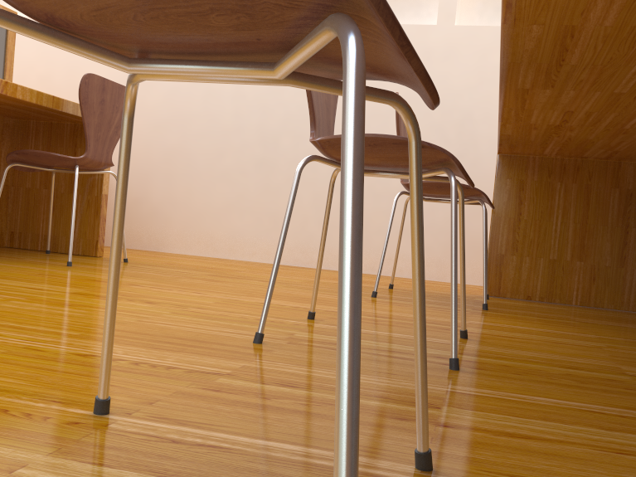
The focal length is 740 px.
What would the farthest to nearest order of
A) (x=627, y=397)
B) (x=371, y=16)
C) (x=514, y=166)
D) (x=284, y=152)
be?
(x=284, y=152), (x=514, y=166), (x=627, y=397), (x=371, y=16)

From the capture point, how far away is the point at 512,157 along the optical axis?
2.86 metres

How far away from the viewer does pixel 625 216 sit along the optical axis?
2.77 metres

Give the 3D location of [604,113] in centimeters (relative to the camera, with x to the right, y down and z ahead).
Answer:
(70, -30, 181)

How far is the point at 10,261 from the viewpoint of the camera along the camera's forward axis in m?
2.53

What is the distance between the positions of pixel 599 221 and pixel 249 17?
2.58m

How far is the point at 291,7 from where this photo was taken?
0.44m

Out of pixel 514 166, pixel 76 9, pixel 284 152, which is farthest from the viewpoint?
pixel 284 152

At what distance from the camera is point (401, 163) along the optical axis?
1411 millimetres

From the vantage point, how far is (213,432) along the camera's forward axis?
785 millimetres

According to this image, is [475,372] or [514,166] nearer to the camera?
[475,372]

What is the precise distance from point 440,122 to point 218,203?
1181 millimetres

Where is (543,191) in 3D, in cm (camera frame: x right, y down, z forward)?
(86, -18, 284)

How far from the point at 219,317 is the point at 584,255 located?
1687 millimetres

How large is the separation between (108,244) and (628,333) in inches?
107

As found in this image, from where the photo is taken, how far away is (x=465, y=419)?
0.94m

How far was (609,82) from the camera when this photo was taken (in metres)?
1.47

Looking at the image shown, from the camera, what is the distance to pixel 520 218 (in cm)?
286

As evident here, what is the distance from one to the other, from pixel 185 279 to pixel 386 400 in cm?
154

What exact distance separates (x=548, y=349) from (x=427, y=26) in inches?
89.3

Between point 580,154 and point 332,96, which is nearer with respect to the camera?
point 332,96

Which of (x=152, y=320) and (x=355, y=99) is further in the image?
(x=152, y=320)

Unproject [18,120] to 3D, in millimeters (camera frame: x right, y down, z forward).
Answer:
(-1296, -510, 3162)
